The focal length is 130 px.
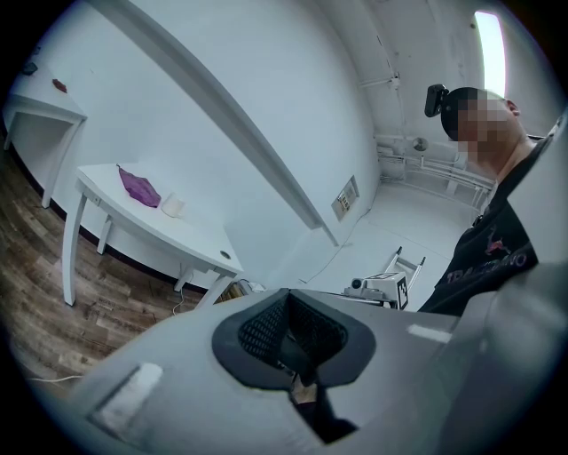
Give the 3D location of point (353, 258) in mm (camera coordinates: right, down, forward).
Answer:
(1018, 517, 1840)

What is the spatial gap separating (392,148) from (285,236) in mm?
2019

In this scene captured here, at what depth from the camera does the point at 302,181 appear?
1.149 meters

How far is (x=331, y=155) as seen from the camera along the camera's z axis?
1.239 meters

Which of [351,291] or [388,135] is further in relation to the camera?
[388,135]

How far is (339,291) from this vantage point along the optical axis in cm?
168.0

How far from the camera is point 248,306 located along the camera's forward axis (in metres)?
0.077

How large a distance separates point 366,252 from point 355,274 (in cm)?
35.8

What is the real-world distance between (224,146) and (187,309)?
51.55 inches

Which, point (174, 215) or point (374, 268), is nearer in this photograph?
point (174, 215)

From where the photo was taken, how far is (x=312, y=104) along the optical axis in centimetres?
91.3

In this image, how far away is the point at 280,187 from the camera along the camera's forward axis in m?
1.208

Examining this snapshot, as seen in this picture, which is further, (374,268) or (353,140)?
(374,268)

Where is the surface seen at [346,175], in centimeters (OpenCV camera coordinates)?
(73.8, -57.8, 148.6)

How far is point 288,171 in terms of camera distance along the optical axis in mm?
1047

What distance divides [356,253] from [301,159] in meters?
1.577

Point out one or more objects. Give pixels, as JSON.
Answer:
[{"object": "cloth", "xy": [138, 187]}]

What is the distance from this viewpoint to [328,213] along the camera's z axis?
1.540m
